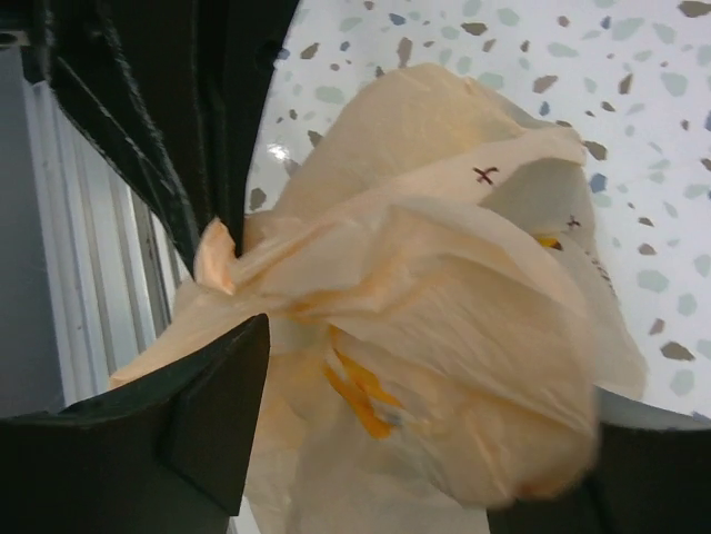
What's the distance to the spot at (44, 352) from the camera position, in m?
0.367 m.
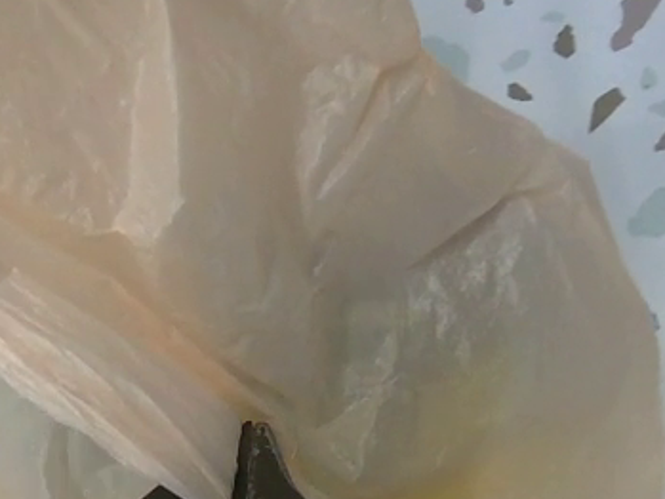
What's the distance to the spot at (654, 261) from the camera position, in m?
0.256 m.
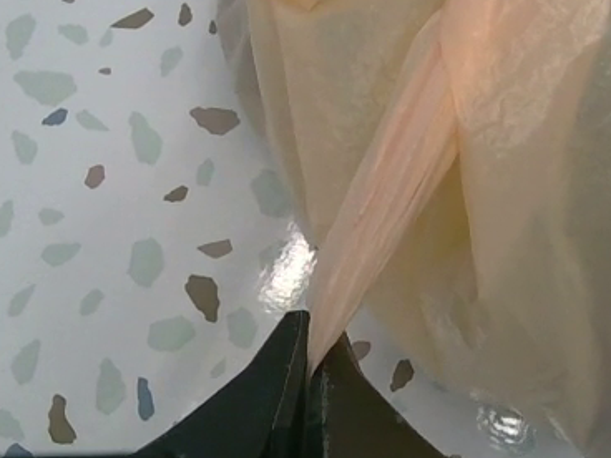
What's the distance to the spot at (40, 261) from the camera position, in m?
0.270 m.
